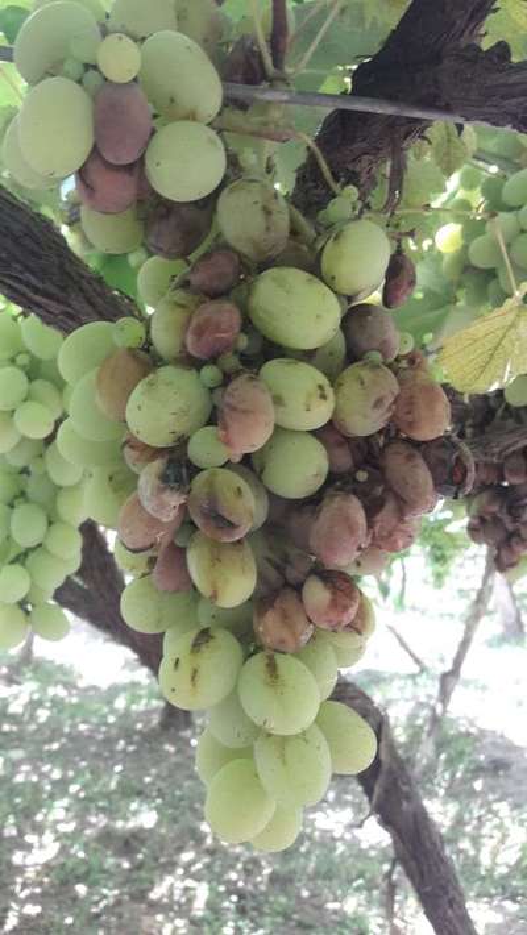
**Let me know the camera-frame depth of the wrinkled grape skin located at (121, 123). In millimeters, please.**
329 millimeters

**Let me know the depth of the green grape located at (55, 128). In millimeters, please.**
328 millimeters

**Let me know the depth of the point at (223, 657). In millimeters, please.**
350 millimeters

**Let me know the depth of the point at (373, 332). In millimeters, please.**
356 millimeters

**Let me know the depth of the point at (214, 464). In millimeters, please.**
339 millimeters

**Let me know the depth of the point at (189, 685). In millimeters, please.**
348 millimeters

